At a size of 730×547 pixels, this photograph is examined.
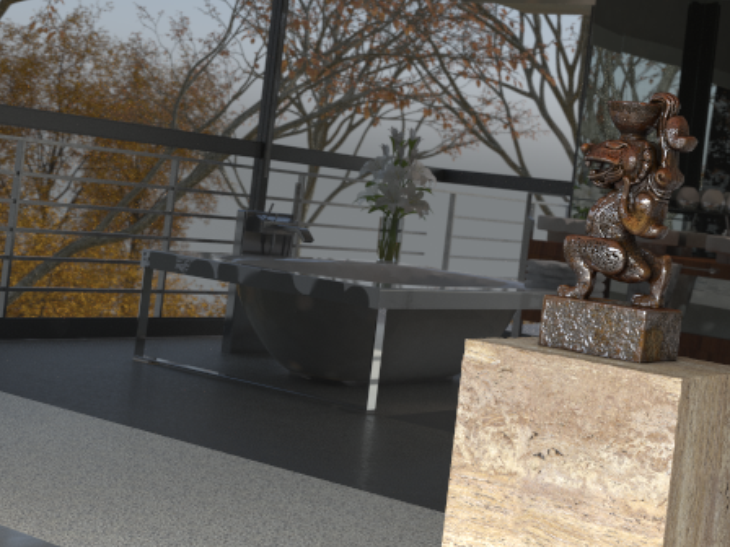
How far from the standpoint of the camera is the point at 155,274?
4855 mm

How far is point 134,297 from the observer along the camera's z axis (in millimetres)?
4914

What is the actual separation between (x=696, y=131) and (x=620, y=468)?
6.59 feet

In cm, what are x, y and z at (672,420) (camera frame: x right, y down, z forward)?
(39, 19, 185)

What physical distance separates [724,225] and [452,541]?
6.19ft

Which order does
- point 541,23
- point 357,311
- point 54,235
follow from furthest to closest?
point 54,235 > point 357,311 > point 541,23

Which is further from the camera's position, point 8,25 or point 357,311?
point 8,25

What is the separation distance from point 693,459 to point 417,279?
2.35 m

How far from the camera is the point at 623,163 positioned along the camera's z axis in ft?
6.67

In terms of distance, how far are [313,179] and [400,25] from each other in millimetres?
554

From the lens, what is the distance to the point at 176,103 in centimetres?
482

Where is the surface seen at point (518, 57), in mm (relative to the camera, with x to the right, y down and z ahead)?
(434, -608, 4045)

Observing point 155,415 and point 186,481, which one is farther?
point 155,415

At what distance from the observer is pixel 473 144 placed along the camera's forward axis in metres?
4.13

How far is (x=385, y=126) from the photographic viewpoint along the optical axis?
4313 millimetres

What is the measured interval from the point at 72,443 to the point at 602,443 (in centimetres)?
289

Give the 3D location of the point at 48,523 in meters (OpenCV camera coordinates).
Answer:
(-0.76, 0.60, 3.52)

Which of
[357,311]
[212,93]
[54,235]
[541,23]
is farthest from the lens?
[54,235]

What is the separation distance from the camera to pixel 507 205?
4.06m

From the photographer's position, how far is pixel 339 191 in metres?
4.41

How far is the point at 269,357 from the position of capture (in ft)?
14.9

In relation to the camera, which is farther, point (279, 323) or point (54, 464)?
point (279, 323)

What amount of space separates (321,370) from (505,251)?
738mm
